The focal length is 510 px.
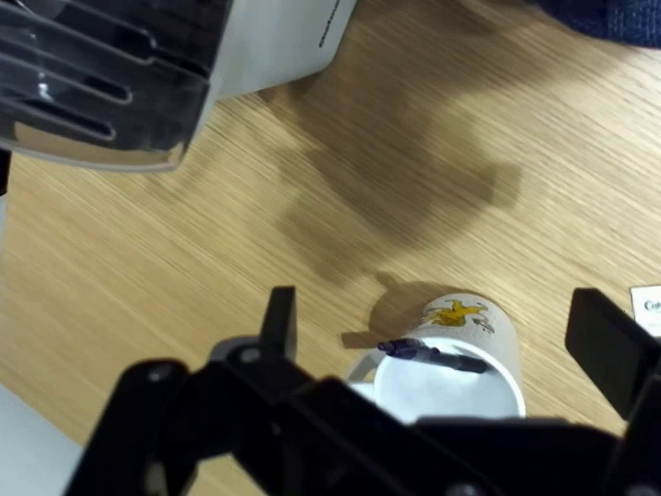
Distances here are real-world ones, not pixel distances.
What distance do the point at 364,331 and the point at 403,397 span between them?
8.4 centimetres

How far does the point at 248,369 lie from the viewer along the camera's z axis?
0.110 m

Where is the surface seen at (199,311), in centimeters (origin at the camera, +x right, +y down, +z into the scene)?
(-12.8, 6.1, 49.3)

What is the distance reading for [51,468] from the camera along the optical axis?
0.651m

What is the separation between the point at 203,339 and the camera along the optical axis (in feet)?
1.652

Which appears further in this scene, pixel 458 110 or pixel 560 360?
pixel 560 360

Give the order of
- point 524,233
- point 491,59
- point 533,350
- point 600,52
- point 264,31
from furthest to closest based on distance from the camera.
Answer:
point 533,350
point 524,233
point 491,59
point 600,52
point 264,31

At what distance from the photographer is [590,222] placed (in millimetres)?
329

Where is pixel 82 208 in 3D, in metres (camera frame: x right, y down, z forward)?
(-0.247, -0.039, 0.506)

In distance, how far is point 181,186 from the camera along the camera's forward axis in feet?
1.470

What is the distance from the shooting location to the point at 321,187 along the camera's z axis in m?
0.396

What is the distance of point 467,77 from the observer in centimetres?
32.7

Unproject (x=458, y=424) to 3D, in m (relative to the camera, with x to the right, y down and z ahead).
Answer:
(0.025, 0.034, 0.096)

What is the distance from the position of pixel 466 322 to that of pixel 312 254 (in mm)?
147

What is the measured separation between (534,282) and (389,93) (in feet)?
0.550

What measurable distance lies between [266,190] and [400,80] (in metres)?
0.140

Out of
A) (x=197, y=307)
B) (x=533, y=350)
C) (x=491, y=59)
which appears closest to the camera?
(x=491, y=59)

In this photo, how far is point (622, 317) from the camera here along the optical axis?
5.26 inches

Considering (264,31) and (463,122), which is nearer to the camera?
(264,31)

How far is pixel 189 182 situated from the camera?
0.443 meters

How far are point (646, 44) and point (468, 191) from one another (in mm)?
130

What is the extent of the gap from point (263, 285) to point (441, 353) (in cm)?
18.8

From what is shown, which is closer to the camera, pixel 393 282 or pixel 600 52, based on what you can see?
pixel 600 52
